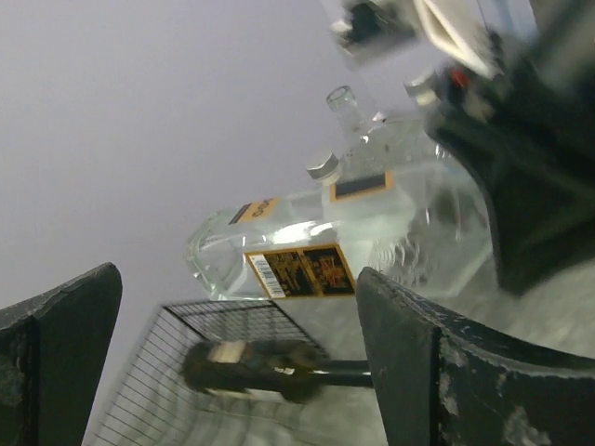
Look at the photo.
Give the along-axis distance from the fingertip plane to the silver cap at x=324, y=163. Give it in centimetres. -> 23.0
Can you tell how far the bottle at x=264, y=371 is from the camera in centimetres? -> 48.2
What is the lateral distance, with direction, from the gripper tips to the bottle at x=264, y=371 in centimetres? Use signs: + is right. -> 1.8
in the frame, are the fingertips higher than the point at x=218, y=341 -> yes
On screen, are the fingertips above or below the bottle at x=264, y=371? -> above
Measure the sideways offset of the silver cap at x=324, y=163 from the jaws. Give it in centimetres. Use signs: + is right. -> 7.7
